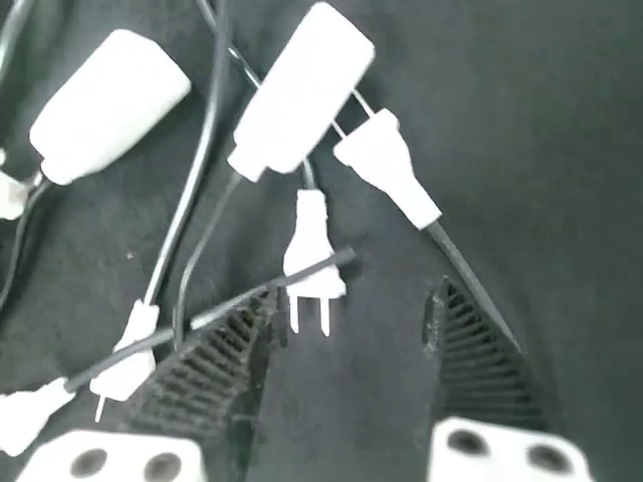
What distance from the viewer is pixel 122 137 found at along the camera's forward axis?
0.145 m

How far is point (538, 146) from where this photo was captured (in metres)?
0.168

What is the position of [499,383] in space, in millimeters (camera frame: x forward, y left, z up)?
(90, -36, -29)

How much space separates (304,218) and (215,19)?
0.246 feet

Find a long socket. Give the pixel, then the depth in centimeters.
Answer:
(300, 90), 14.1 centimeters

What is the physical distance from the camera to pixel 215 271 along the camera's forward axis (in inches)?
7.06

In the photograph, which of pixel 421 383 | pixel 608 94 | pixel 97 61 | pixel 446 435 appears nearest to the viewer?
pixel 446 435

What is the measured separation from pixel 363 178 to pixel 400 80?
37 millimetres

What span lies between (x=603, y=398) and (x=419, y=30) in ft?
0.555

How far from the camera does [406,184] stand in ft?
0.532

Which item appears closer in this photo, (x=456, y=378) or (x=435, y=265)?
(x=456, y=378)

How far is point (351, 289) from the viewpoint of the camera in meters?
0.182

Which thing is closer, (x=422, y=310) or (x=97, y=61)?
(x=97, y=61)

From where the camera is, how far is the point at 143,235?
17.6 centimetres

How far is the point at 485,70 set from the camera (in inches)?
6.35

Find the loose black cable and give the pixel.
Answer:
(217, 311)

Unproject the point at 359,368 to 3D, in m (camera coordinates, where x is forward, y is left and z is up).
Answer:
(0.191, -0.018, -0.056)

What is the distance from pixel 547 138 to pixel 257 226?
11.2 cm

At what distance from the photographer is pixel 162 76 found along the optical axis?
0.139m
